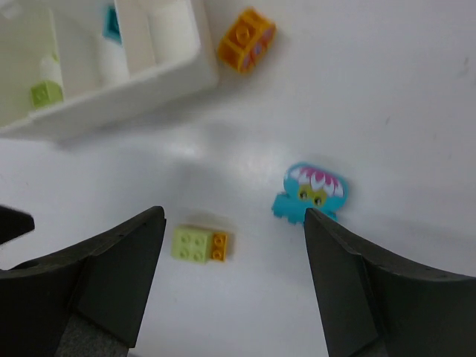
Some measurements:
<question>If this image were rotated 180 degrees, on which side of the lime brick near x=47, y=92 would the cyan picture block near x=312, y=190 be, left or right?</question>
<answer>left</answer>
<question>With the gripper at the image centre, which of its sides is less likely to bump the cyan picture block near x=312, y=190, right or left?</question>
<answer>left</answer>
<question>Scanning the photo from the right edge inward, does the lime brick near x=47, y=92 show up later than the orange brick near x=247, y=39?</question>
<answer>yes</answer>
